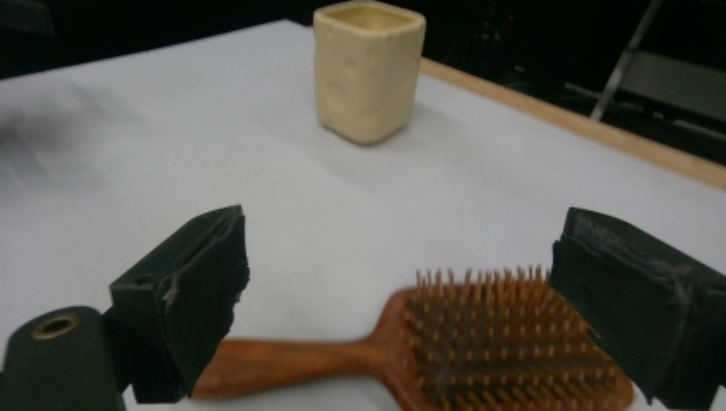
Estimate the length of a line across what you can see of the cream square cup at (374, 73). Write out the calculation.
Real span ≈ 9.6 cm
Opposite edges: (315, 73), (416, 73)
Span in the image = 416 - 315 = 101 px
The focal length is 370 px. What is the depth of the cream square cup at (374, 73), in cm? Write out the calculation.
Depth = focal length * real span / span in the image = 370 * 9.6 / 101 = 35.2 cm
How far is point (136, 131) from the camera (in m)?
0.38
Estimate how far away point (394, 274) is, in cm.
25.6
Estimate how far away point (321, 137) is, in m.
0.38
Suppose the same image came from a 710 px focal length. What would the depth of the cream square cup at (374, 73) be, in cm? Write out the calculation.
Depth = focal length * real span / span in the image = 710 * 9.6 / 101 = 67.5 cm
